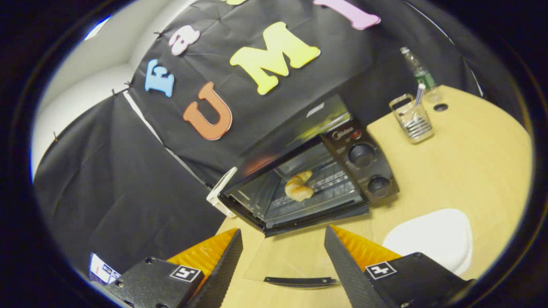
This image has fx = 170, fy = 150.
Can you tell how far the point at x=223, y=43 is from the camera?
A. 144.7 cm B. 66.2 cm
B.
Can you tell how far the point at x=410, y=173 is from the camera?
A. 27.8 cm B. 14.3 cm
A.
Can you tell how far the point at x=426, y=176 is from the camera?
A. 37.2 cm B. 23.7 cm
B.
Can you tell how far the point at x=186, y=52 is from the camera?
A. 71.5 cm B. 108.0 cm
A.
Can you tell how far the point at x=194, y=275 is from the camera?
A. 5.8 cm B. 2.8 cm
A.
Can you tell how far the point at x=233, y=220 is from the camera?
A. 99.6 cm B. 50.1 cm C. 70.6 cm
C.
